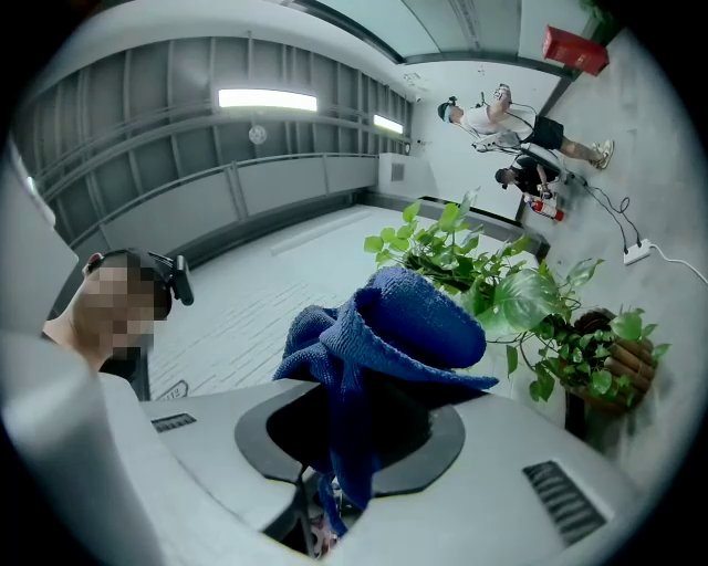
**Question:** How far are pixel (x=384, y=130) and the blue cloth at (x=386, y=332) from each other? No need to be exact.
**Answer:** 14ft.

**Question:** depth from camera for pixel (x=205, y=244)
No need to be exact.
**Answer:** 4ft.

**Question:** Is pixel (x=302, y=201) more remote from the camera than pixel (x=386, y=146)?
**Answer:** Nope.

